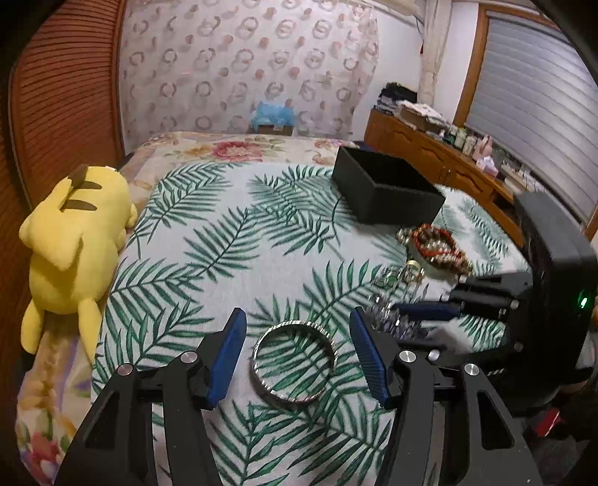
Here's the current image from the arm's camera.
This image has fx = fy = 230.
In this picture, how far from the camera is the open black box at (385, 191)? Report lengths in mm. 245
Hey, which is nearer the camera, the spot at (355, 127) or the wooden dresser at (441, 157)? wooden dresser at (441, 157)
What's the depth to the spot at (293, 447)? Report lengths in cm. 10.8
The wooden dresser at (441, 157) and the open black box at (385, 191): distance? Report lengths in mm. 1540
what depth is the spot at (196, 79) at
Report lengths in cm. 135.9
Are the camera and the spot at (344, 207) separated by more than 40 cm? no
